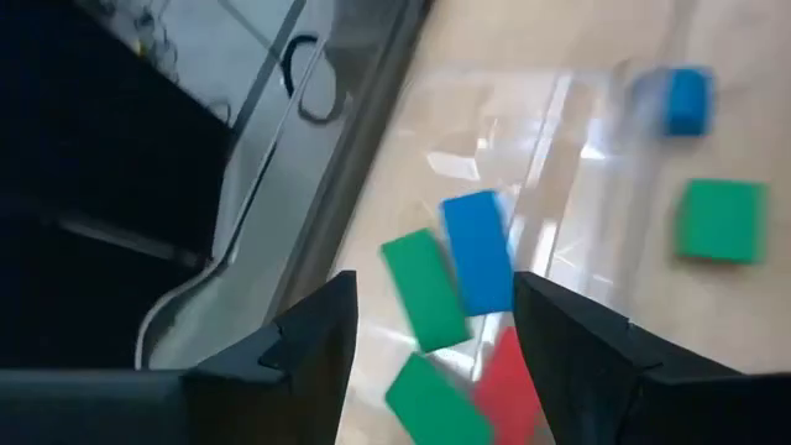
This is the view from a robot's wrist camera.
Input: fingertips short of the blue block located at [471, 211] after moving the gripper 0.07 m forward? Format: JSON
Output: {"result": true}
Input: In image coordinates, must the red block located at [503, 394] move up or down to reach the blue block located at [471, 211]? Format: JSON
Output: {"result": "up"}
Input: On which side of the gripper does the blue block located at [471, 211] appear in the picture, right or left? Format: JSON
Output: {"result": "right"}
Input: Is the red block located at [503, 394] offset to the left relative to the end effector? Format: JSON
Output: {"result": false}
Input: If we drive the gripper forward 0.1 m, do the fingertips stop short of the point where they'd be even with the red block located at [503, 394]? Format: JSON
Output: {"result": false}
